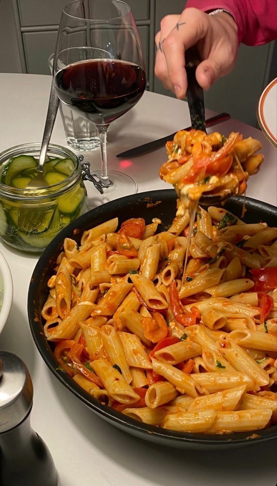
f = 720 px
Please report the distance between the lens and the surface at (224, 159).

627 millimetres

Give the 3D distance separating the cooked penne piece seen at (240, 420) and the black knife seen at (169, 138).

451 millimetres

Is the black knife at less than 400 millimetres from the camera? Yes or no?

No

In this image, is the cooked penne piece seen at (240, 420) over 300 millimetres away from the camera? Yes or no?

Yes

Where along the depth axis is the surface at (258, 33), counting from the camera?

992 millimetres

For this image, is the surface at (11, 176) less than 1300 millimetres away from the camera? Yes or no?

Yes

